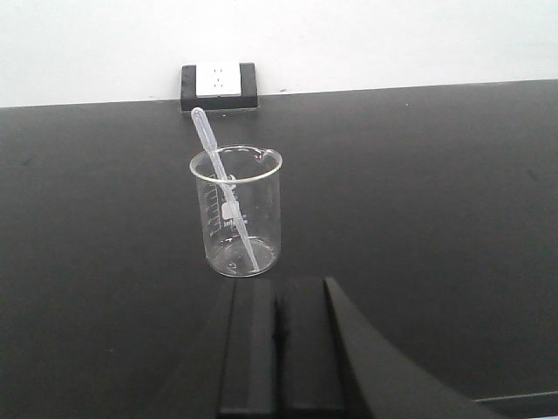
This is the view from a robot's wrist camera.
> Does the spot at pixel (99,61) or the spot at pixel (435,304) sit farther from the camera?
The spot at pixel (99,61)
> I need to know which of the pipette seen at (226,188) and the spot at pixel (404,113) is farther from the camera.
The spot at pixel (404,113)
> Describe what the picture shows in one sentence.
A clear beaker with a plastic pipette leaning inside it stands on a black tabletop, with a white power outlet behind it and dark gripper parts at the bottom edge.
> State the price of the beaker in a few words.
Can't tell from the photo.
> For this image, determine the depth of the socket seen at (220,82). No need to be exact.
Approximately 85 cm
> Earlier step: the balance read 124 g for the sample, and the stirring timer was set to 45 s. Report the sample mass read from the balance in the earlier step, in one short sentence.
The balance read 124 g.
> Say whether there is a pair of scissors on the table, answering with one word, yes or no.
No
